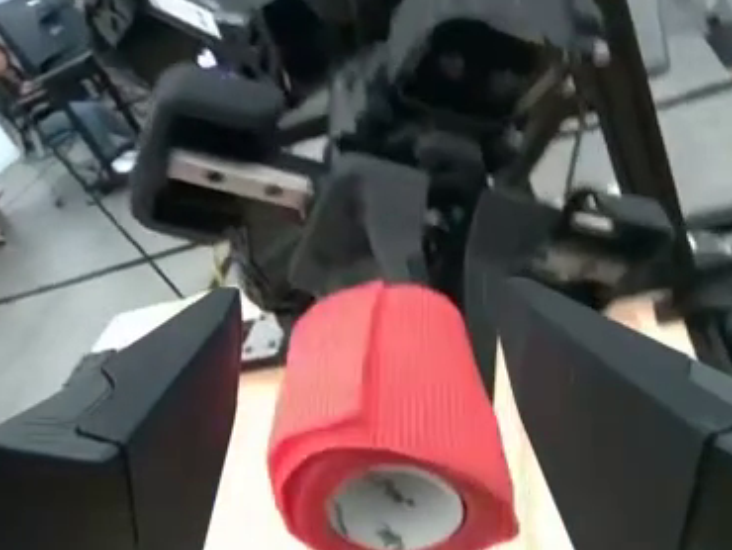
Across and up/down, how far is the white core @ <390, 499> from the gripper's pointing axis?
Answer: Right by 7 millimetres, then down by 51 millimetres
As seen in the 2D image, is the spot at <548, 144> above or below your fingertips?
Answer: Above
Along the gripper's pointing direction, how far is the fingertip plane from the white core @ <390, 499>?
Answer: 12 millimetres
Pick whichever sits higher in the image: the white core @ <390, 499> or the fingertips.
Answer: The fingertips
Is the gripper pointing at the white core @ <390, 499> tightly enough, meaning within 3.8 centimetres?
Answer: No
